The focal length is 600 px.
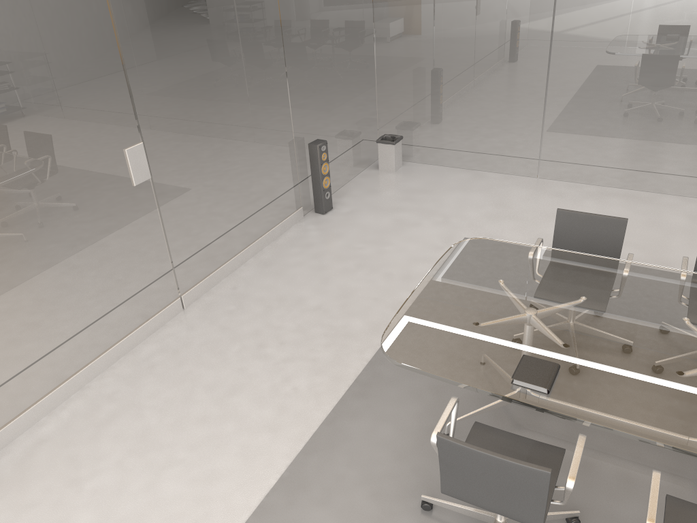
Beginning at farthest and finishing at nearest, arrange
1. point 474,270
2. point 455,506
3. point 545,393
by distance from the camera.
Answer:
1. point 474,270
2. point 455,506
3. point 545,393

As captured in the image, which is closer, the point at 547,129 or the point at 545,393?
the point at 545,393

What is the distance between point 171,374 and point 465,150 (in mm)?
4095

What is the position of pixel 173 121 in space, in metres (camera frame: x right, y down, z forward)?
(-1.20, -0.96, 4.13)

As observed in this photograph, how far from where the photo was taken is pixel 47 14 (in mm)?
3204

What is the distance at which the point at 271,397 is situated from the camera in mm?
3680

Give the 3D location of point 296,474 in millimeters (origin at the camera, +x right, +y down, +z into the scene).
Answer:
(-272, 1110, 3149)

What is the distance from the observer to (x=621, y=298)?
10.1ft

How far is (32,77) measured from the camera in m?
3.19

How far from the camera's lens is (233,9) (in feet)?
14.6

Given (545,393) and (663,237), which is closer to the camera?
(545,393)

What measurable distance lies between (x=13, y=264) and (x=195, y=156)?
4.97 ft

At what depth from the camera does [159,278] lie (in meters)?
4.30

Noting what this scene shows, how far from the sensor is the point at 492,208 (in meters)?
5.78

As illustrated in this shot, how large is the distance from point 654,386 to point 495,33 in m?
4.33

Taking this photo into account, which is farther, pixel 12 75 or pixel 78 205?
pixel 78 205

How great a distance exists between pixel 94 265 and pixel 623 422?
3083 millimetres

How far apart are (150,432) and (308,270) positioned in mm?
1935

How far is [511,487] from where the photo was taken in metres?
2.24

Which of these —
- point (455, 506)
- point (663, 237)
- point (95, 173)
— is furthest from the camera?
point (663, 237)

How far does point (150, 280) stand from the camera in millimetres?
4228

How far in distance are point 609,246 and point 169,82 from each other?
3.05 m

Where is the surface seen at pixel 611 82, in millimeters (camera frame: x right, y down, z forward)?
(2431, -1651, 5578)
